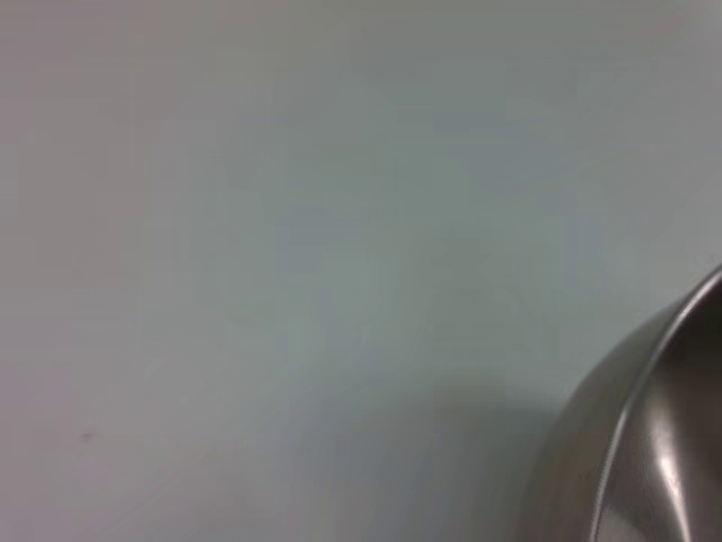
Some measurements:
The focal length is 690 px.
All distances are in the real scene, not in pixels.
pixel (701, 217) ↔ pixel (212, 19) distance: 26.1 centimetres
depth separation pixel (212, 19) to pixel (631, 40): 7.0 centimetres
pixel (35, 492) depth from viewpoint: 22.9 centimetres
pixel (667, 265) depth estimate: 33.6 centimetres
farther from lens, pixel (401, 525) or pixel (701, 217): pixel (701, 217)
